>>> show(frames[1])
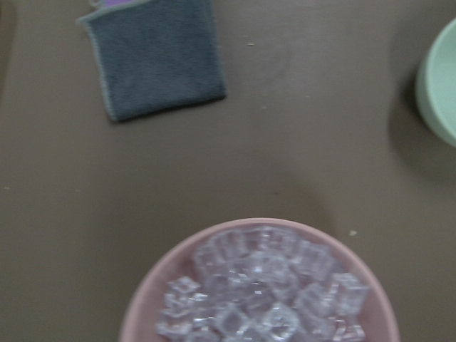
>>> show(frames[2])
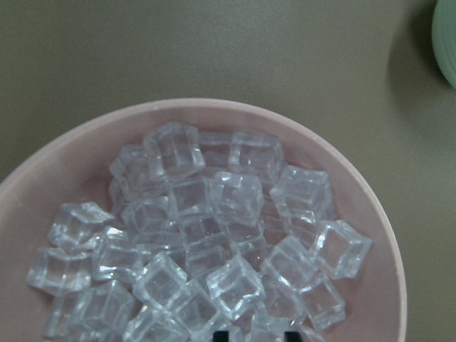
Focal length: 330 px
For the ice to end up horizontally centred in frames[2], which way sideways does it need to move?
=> left
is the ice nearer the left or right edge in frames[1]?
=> right
